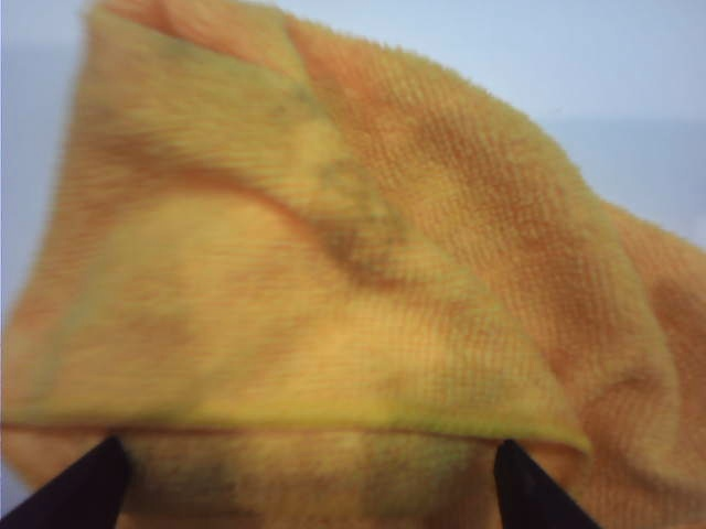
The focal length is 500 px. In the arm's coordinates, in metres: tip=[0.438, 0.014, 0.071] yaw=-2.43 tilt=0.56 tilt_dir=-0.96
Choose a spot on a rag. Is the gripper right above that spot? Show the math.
Rag: at (332, 277)
Spot straight below the gripper: (314, 438)
Offset right in the image ≈ 0.003 m
Offset up in the image ≈ 0.034 m
Image right, in the arm's axes = (cos(yaw), sin(yaw)) = (cos(-2.43), sin(-2.43)) = (-0.757, -0.653)
Image up, in the arm's axes = (-sin(yaw), cos(yaw)) = (0.653, -0.757)
Move = offset right · image right + offset up · image up = 0.003 · (-0.757, -0.653) + 0.034 · (0.653, -0.757) = (0.020, -0.028) m
New position = tip + move = (0.438, 0.014) + (0.020, -0.028) = (0.458, -0.014) m
Distance to move = √(0.020² + (-0.028)²) = 0.034 m
Lined up (within 0.02 m)? 0.034 ≥ 0.02, so no
